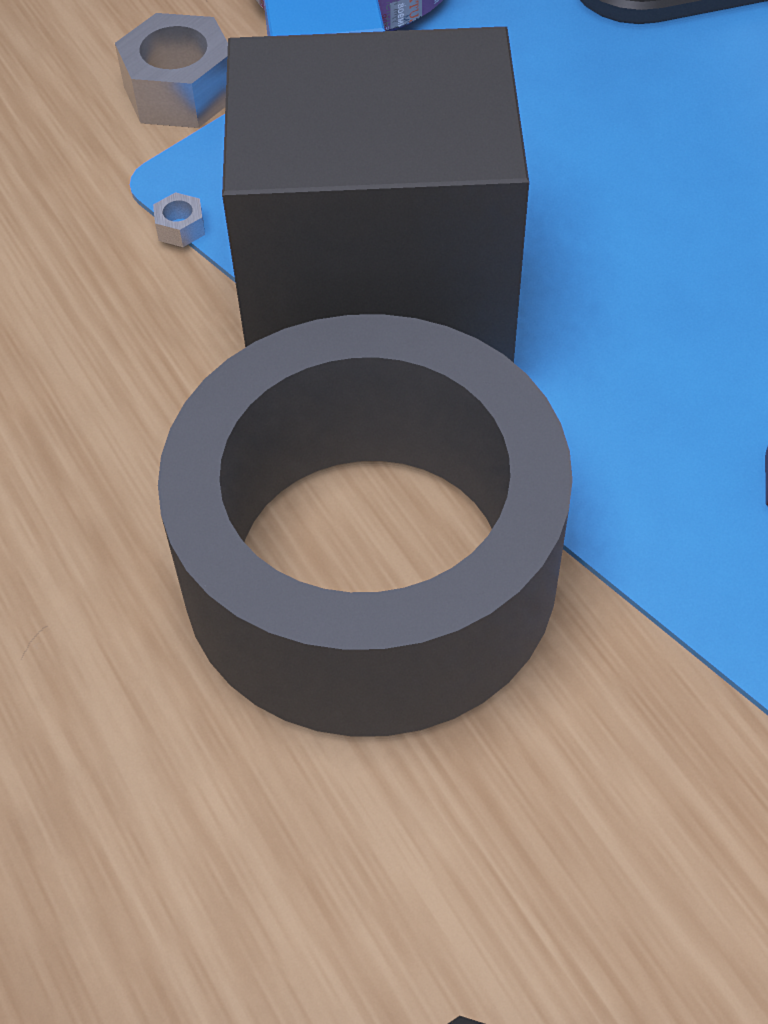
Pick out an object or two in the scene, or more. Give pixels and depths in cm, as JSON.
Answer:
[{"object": "nut", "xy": [180, 87], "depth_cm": 50.4}]

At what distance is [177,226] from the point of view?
474mm

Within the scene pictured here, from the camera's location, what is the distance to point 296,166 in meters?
0.376

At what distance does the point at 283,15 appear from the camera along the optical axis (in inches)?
19.24

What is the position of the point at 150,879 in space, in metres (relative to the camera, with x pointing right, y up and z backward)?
(-0.059, -0.094, -0.357)

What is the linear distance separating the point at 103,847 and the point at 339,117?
206 mm

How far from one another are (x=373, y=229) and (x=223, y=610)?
114 millimetres

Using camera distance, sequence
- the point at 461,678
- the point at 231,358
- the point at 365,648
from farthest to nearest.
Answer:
1. the point at 231,358
2. the point at 461,678
3. the point at 365,648

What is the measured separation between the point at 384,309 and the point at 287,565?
0.080 meters

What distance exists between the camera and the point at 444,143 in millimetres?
380

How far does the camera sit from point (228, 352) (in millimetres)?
457

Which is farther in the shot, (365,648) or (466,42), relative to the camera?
(466,42)

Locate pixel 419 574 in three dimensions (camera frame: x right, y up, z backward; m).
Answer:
(0.010, -0.018, -0.407)

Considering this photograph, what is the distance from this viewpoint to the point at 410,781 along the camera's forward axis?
14.59 inches

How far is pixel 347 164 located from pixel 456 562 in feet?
0.384

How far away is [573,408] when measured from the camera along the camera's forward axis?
0.437m

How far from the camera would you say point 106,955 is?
0.346 metres

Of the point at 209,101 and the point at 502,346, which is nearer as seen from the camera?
the point at 502,346
